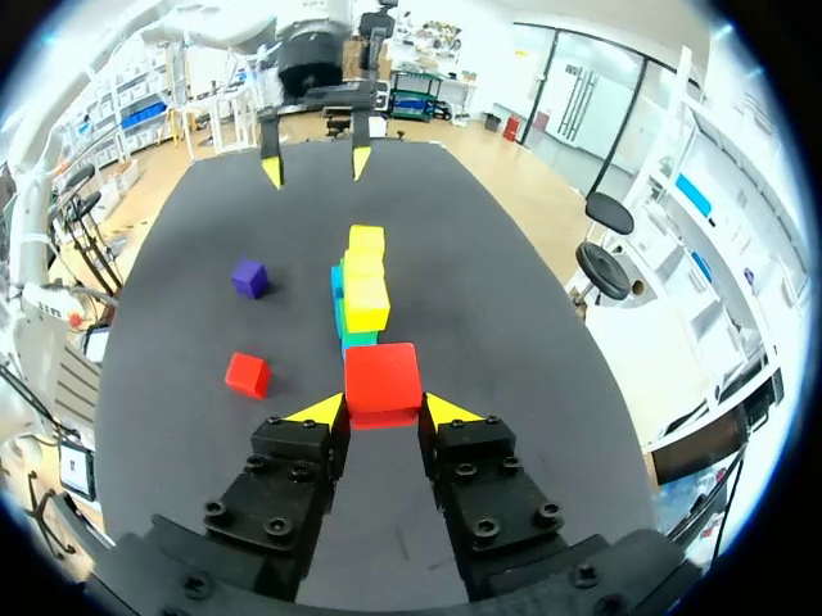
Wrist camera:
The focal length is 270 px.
If the gripper always grabs whichever remaining object is closest to the camera, would it grab the red cube @ x=383, y=384 later than the yellow cube @ x=366, y=304?
Answer: no
If the purple cube @ x=249, y=279 were stacked directly on top of the red cube @ x=383, y=384, which way would the purple cube @ x=249, y=279 have to shift sideways in the image: right or left?
Answer: right
In image coordinates where y increases downward, which object has the bigger y value: the purple cube @ x=249, y=279 or the red cube @ x=383, y=384?
Answer: the red cube
To look directly at the purple cube @ x=249, y=279, should a person facing the camera head-on turn right or left?
Answer: right
If the red cube @ x=383, y=384 were put where the purple cube @ x=249, y=279 is and the purple cube @ x=249, y=279 where the red cube @ x=383, y=384 is, would the purple cube @ x=249, y=279 be moving away from the camera?
Answer: no
